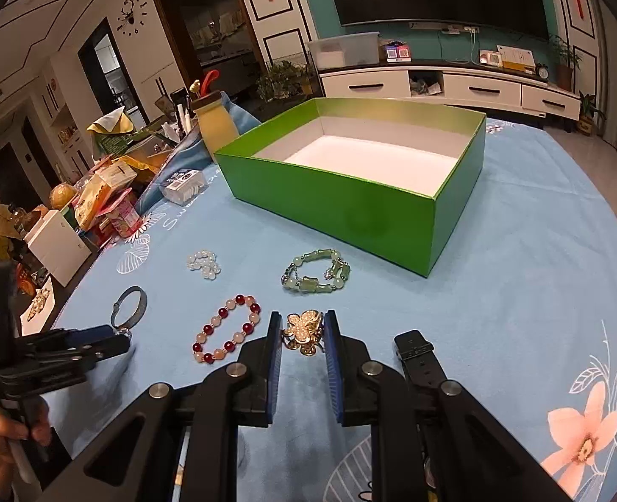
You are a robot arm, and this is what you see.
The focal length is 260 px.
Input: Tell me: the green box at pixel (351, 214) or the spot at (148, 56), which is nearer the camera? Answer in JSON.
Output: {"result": "green box at pixel (351, 214)"}
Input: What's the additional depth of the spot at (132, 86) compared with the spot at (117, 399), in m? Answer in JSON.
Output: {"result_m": 1.920}
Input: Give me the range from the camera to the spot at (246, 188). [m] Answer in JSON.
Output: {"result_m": 0.298}
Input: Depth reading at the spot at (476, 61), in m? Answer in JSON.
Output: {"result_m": 1.209}
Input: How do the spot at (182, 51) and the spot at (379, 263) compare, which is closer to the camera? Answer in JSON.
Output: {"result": "spot at (379, 263)"}
